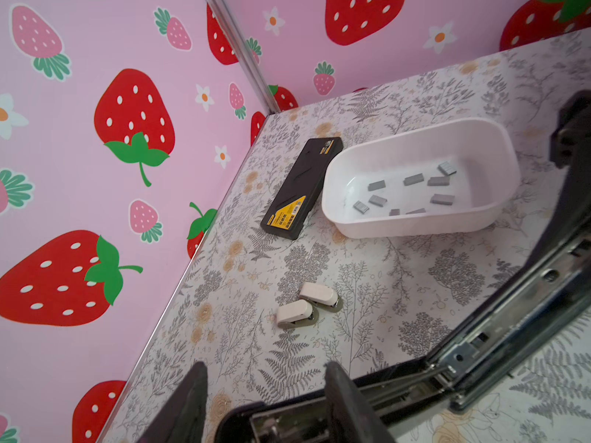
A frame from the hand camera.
Input: Report the depth value at the spot at pixel 67,359. Answer in millimetres.
Output: 408
Input: checking depth order, the spot at pixel 36,306 or the spot at pixel 109,169 nearer the camera?
Output: spot at pixel 36,306
Input: Which is more close to camera, the spot at pixel 72,89 or the spot at pixel 420,332?
Output: spot at pixel 420,332
Input: The spot at pixel 159,270 — depth (millimetres)?
Output: 557
Input: What is the distance between the spot at pixel 36,306 and the spot at pixel 109,169, measured point to point (millimetres)?
Output: 264
